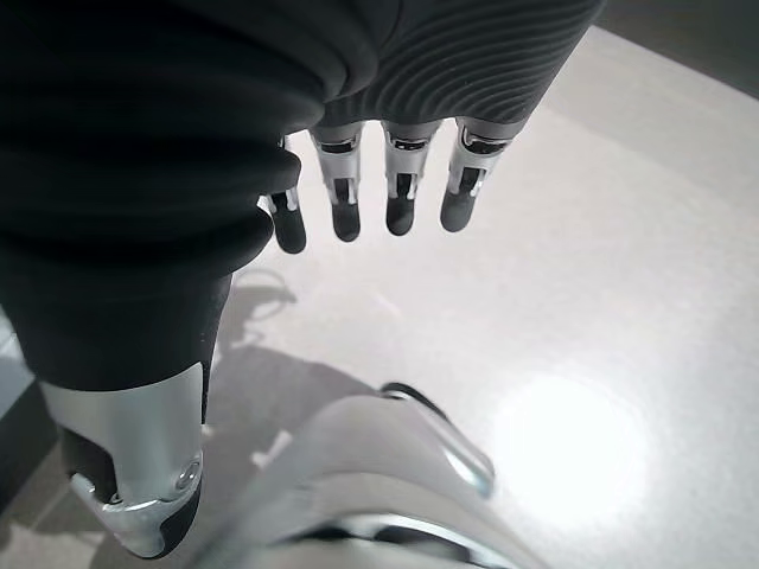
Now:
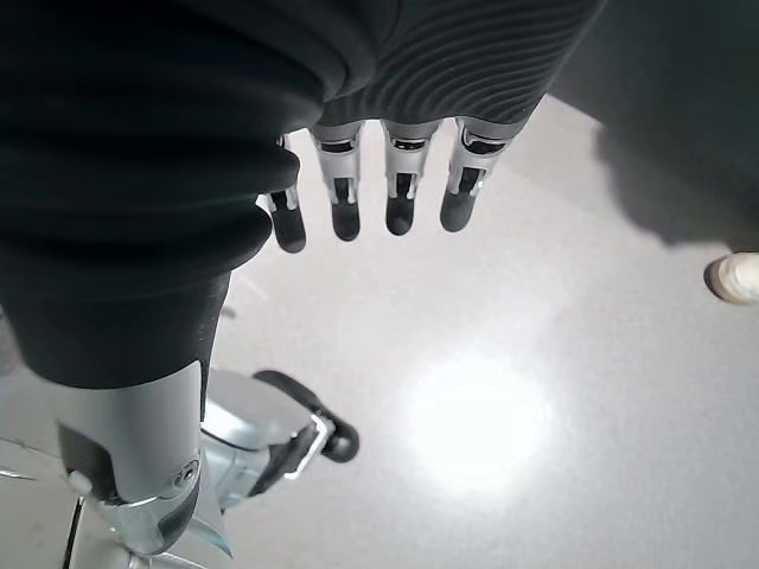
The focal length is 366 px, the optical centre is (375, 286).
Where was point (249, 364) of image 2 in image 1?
[383, 371]
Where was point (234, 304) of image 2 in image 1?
[372, 307]
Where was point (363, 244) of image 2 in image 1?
[515, 259]
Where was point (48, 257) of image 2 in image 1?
on the gripper
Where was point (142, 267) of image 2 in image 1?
on the gripper
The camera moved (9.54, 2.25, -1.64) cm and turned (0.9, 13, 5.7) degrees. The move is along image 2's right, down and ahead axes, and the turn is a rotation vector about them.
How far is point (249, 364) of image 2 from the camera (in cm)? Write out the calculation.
Same point in image 1: (383, 371)
Lens distortion: small
Without the rotation = (383, 371) rotated by (-0.9, -13, -5.7) degrees = (308, 382)
Parallax in x = 308 − 249 = 59 px
Pixels from centre = 308 − 375 = -67 px
Depth = (focal length × move right − pixels from centre × move ahead) ÷ parallax = (366 × 9.54 − (-67) × (-1.64)) ÷ 59 = (3491.64 − 109.88) ÷ 59 = 3381.76 ÷ 59 = 57.3 cm
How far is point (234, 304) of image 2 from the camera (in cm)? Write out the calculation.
Same point in image 1: (372, 307)
Lens distortion: small
Without the rotation = (372, 307) rotated by (-0.9, -13, -5.7) degrees = (290, 318)
Parallax in x = 290 − 234 = 56 px
Pixels from centre = 290 − 375 = -85 px
Depth = (focal length × move right − pixels from centre × move ahead) ÷ parallax = (366 × 9.54 − (-85) × (-1.64)) ÷ 56 = (3491.64 − 139.4) ÷ 56 = 3352.24 ÷ 56 = 59.9 cm
